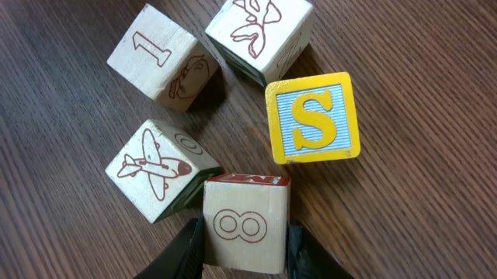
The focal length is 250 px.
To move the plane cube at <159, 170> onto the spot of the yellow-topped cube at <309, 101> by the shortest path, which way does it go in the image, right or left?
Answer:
right
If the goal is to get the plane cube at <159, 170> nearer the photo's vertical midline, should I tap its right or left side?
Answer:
left
